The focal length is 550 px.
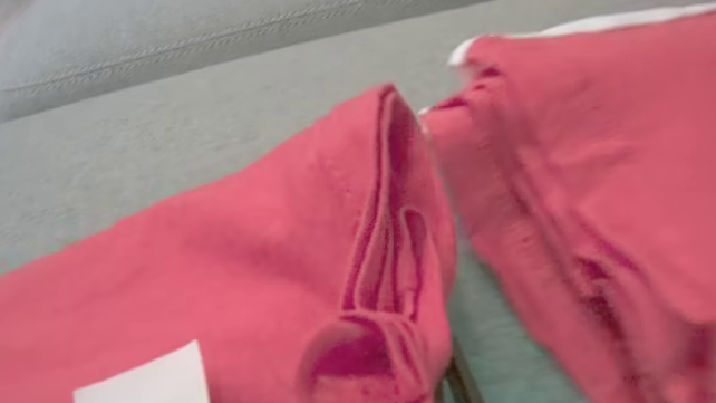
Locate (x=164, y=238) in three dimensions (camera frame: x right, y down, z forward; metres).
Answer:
(-0.056, 0.011, 0.166)

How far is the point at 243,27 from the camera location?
1.597 feet

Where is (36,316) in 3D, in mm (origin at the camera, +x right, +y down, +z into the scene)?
(-90, 32, 157)

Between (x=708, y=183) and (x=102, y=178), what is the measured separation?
0.213 meters

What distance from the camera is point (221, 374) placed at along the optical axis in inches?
4.88

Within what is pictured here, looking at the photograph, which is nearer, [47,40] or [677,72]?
[677,72]

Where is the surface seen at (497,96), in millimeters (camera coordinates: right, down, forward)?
(38, -28, 153)

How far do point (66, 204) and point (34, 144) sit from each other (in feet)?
0.262

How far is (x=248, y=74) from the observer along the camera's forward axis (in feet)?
0.985

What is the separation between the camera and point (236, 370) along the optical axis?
0.407 feet

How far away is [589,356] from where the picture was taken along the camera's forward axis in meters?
0.121

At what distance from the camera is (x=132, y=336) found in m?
0.142

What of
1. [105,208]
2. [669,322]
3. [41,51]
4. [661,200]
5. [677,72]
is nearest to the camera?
[669,322]

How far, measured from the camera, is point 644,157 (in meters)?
0.133

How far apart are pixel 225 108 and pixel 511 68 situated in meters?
0.150

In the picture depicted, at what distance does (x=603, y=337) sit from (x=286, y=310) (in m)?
0.076

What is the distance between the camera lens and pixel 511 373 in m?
0.124

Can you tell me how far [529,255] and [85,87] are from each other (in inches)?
17.80

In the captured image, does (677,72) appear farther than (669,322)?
Yes

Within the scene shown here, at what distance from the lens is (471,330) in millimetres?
136

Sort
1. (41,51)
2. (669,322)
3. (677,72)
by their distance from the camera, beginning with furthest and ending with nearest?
(41,51)
(677,72)
(669,322)

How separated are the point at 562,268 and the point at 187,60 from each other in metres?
0.422

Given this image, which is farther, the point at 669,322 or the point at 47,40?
the point at 47,40
